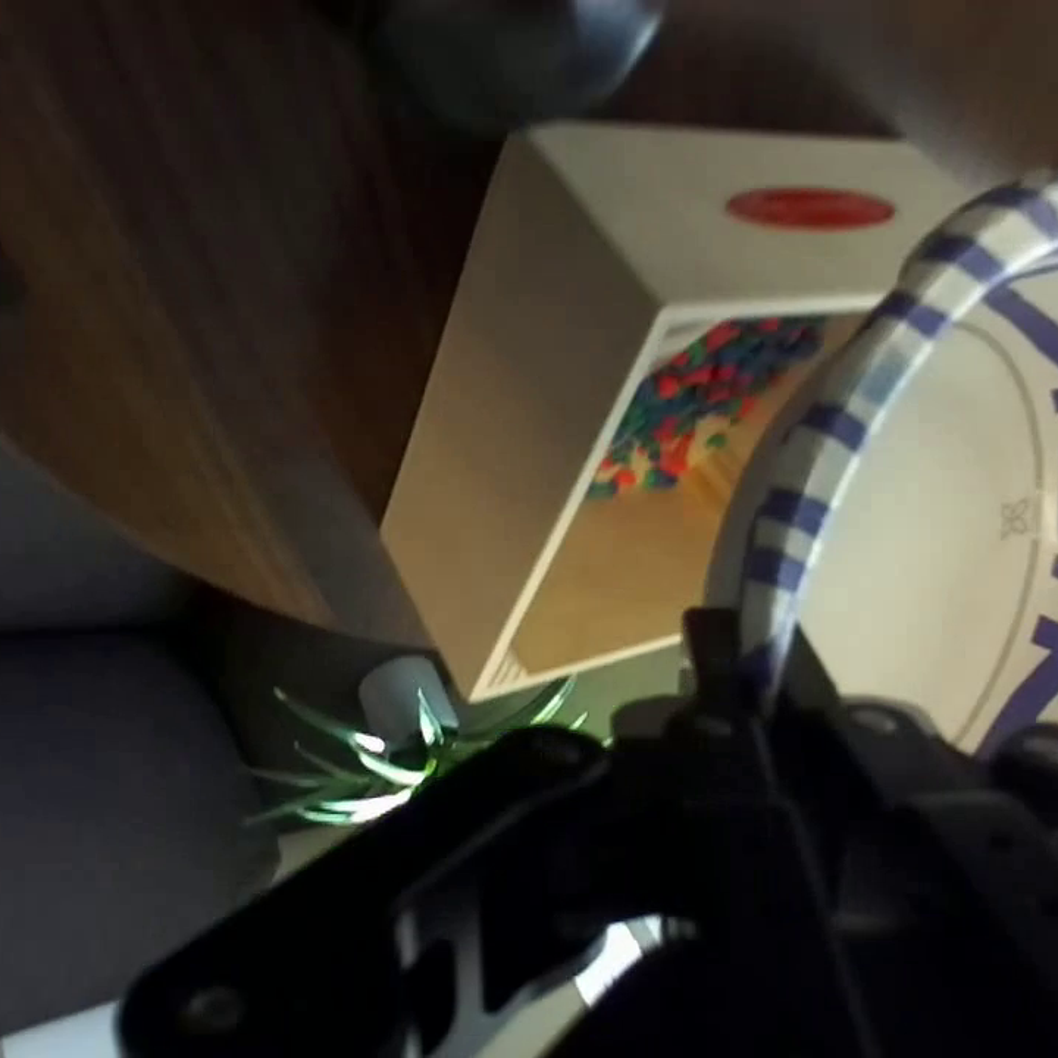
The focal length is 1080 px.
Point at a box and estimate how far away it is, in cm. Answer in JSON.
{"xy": [656, 229], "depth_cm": 21.7}
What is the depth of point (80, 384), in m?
0.229
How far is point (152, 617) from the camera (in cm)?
117.6
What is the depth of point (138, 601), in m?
1.146
